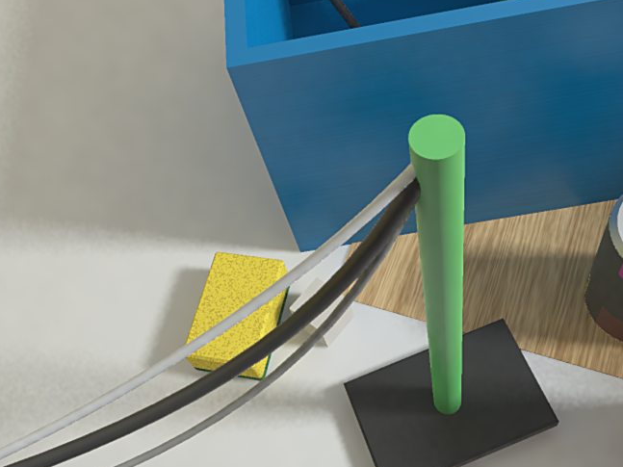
In this picture, how far from the camera is the sponge located at (228, 296) in mm?
Answer:
542 mm
Give the depth of the spot at pixel (316, 151) relative to the camera. (Unit: mm)
Answer:
474 mm
Measure the spot at pixel (128, 347) to the spot at pixel (389, 118), straight line. (Unit: mm)
Answer:
282 mm
